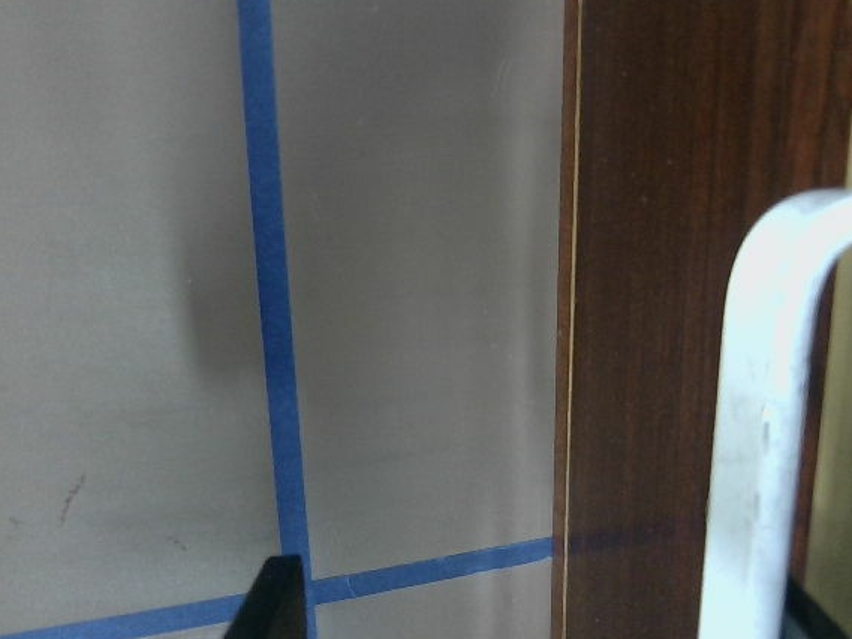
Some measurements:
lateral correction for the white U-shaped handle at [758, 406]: 4.1 centimeters right
